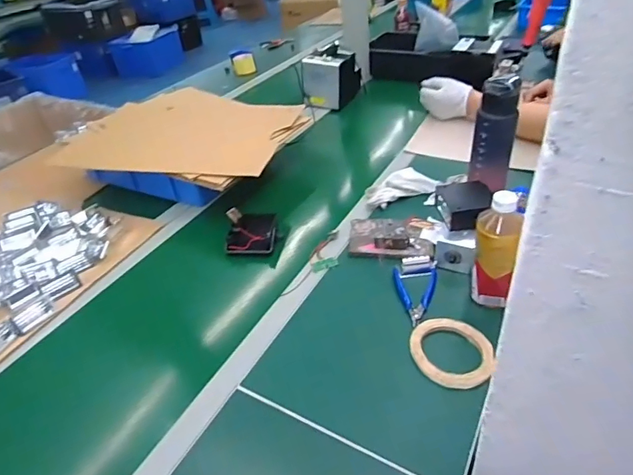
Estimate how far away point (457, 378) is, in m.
0.62
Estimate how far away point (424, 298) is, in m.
0.72
